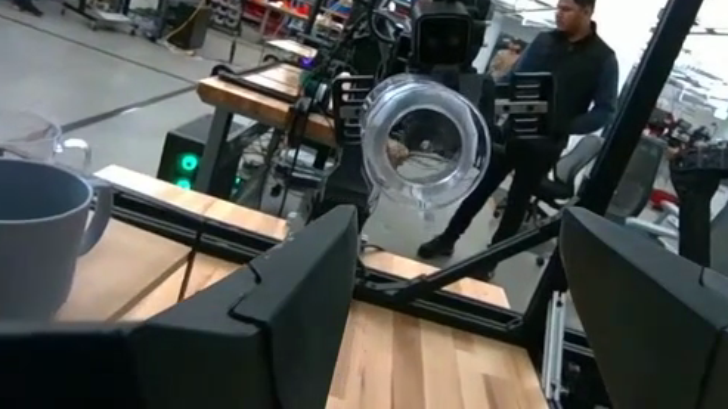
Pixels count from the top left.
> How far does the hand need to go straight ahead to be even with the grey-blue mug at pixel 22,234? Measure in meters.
about 0.132 m
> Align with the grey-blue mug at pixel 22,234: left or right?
left
